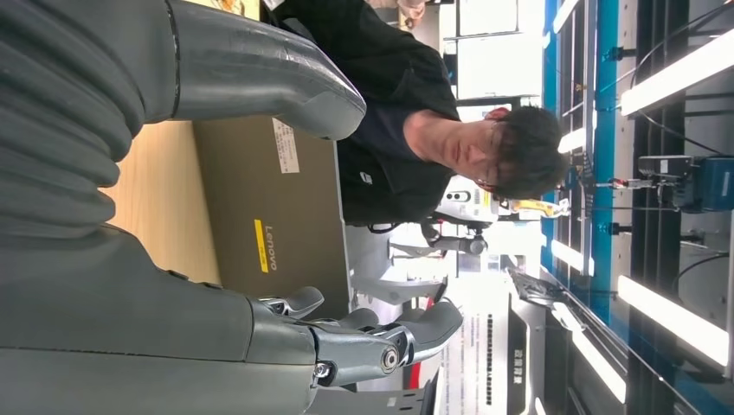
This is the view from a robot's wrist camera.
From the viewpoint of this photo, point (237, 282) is 65.0 cm away.
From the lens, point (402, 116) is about 87.0 cm away.
